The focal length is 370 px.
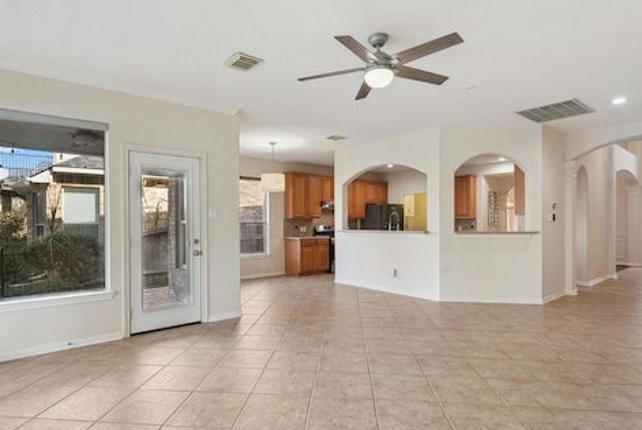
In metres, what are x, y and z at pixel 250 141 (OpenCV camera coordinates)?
(-1.26, -1.28, 6.58)

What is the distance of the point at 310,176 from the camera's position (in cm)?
879

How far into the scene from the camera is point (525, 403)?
253cm

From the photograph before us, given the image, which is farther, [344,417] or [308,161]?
[308,161]

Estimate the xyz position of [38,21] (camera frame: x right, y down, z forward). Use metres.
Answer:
(-2.04, -1.39, 2.67)

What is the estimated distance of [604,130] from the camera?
5946mm

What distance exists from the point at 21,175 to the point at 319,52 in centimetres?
296

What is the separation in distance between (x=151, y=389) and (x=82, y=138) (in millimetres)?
2587

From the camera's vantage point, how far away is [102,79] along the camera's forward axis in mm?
3714

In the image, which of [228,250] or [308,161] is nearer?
[228,250]

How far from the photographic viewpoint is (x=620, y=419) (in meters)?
2.33

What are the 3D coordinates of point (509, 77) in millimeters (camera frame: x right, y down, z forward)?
(1855, -1359, 3845)

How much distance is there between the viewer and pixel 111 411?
235 centimetres

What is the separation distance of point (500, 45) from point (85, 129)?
12.9ft

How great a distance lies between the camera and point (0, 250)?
3268 mm

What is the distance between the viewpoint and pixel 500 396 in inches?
103

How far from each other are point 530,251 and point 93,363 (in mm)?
5744

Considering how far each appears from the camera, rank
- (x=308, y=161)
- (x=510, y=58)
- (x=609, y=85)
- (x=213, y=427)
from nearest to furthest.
(x=213, y=427) → (x=510, y=58) → (x=609, y=85) → (x=308, y=161)

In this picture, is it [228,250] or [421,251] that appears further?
[421,251]

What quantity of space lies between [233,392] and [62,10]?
2915mm

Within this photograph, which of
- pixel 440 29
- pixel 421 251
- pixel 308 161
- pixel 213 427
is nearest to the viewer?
pixel 213 427

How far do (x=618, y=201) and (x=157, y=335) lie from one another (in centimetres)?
1245

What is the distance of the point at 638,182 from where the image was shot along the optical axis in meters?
10.7
